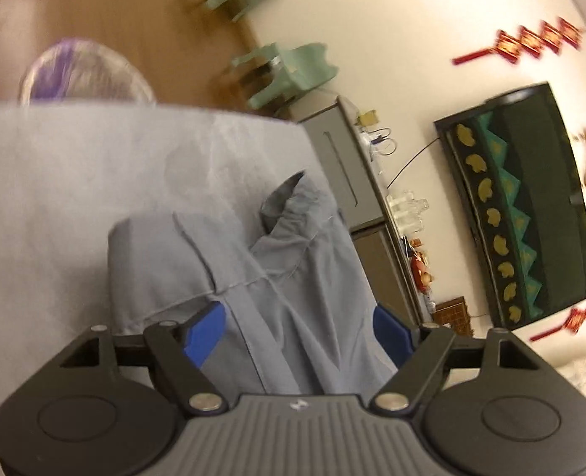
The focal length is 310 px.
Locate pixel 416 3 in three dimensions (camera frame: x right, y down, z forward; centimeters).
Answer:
(74.7, -143.6, 141.4)

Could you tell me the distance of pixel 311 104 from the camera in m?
1.795

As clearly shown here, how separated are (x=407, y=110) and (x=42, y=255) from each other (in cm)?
184.6

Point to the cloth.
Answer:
[280,287]

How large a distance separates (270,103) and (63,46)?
1484 mm

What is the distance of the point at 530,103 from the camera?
127.2 cm

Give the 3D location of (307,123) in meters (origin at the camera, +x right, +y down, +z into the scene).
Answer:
(0.071, -0.578, 1.515)

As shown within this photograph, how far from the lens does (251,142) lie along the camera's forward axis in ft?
1.385

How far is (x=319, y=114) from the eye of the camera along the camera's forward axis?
58.53 inches

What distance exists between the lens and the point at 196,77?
1.192 m

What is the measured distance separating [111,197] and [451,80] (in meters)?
1.887

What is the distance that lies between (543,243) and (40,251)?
6.810ft

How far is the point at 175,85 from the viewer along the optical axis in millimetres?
1052

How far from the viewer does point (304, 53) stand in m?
1.607

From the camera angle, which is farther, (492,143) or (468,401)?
(492,143)

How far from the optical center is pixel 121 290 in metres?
0.138

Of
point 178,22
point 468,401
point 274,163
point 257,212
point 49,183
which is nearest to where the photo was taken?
point 468,401

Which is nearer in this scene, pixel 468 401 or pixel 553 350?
pixel 468 401
